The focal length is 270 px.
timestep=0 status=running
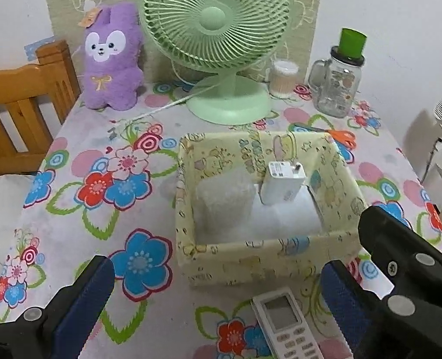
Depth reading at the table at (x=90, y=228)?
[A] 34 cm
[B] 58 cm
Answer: [A]
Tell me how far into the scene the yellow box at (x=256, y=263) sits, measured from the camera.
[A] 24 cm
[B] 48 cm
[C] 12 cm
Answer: [A]
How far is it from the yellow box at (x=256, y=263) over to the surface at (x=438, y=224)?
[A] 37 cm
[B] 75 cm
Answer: [A]
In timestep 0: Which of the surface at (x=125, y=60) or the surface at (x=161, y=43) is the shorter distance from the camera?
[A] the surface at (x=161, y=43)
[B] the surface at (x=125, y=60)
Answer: [A]
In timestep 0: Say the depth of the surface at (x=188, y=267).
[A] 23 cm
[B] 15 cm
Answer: [A]
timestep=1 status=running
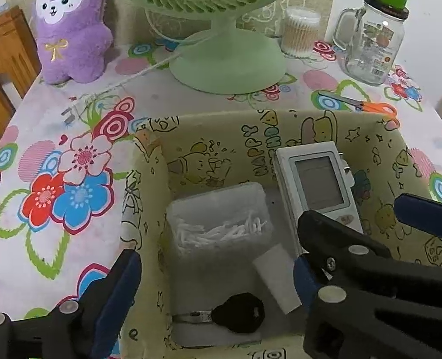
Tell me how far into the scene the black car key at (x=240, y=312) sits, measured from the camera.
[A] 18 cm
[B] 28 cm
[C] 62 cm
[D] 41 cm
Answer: [A]
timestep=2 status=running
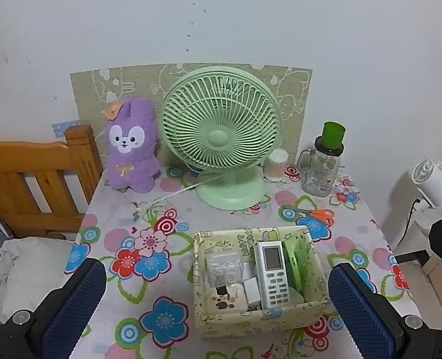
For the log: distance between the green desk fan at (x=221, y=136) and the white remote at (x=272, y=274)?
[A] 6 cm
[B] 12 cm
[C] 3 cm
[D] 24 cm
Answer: [D]
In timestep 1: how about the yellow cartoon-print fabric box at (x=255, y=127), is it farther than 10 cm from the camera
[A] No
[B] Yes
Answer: [B]
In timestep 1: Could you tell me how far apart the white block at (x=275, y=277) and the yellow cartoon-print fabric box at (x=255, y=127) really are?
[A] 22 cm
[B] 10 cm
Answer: [B]
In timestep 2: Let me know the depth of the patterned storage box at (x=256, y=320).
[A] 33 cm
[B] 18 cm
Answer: [A]
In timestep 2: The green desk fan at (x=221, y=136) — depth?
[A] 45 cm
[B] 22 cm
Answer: [A]
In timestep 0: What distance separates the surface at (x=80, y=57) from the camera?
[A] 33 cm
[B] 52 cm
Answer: [B]
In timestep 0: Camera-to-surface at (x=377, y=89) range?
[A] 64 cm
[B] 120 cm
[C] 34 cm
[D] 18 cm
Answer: [A]
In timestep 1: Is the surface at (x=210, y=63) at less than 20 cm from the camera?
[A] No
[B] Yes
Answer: [A]
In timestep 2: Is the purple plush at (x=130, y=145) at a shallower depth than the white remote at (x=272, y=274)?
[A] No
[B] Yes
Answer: [A]
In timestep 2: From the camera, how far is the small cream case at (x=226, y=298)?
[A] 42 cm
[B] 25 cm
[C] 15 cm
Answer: [A]
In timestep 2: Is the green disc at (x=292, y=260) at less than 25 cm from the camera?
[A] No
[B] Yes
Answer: [A]
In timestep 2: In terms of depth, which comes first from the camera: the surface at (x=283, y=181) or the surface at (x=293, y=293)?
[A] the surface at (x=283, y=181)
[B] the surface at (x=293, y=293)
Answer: [B]
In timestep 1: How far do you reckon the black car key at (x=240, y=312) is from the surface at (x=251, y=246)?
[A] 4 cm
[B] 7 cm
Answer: [B]
